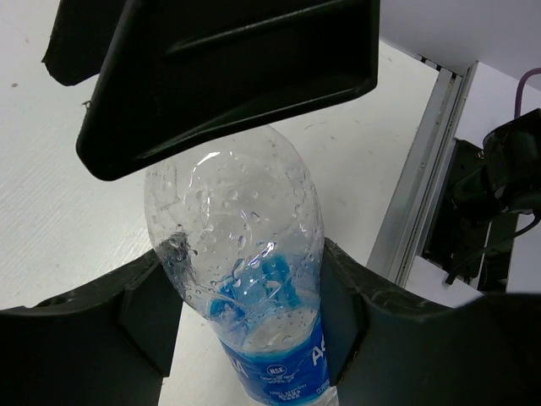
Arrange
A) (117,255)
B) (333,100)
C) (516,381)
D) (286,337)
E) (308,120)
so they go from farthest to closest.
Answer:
1. (308,120)
2. (117,255)
3. (286,337)
4. (333,100)
5. (516,381)

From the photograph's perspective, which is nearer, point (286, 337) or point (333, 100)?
point (333, 100)

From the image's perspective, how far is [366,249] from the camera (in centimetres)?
40.0

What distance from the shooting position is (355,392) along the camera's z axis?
0.277ft

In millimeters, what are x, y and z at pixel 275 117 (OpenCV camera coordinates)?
(3, -24, 91)

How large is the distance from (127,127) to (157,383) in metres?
0.080

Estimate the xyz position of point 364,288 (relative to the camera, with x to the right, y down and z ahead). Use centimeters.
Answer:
(2.6, 2.1, 8.6)

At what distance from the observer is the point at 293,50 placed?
0.085 m

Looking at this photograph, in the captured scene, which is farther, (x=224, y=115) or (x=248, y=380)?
(x=248, y=380)

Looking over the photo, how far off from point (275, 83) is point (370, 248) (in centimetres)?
34.7

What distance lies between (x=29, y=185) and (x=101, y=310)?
0.365 meters

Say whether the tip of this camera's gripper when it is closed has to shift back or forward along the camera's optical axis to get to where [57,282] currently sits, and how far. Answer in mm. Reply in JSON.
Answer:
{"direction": "forward", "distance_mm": 177}

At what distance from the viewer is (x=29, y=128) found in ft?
1.251

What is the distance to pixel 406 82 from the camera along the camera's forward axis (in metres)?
0.521

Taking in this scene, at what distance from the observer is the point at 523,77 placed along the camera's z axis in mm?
557

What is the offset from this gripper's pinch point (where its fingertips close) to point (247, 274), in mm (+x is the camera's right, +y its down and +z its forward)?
(-1, 7, -33)

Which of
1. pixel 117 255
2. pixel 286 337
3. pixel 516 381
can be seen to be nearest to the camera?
pixel 516 381

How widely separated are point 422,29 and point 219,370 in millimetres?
604

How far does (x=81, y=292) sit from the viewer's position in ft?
0.275

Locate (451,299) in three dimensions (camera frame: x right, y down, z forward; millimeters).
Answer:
(223, 111, 391)

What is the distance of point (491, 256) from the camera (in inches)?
16.76

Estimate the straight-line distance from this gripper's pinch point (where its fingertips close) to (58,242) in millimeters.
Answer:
283

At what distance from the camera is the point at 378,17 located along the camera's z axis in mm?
81

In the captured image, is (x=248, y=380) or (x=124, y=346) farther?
(x=248, y=380)

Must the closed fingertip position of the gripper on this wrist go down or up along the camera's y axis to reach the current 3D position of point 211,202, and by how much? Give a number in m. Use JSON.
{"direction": "up", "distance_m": 0.018}

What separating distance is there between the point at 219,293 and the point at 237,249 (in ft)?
0.055

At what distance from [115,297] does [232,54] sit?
2.54 inches
